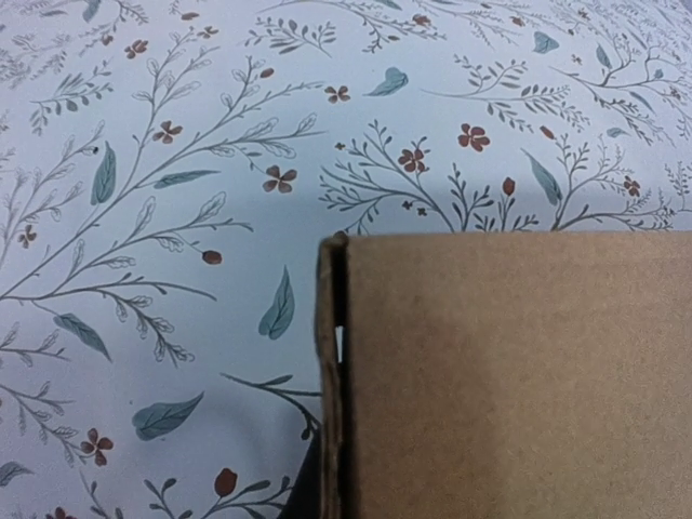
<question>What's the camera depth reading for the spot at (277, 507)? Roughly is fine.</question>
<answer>About 108 millimetres.</answer>
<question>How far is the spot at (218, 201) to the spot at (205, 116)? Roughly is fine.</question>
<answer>About 48 millimetres.</answer>
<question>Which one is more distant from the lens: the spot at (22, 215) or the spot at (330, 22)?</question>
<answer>The spot at (330, 22).</answer>
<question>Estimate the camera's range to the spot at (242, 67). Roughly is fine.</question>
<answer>About 170 millimetres.</answer>
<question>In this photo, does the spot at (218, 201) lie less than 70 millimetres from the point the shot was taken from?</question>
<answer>No.</answer>
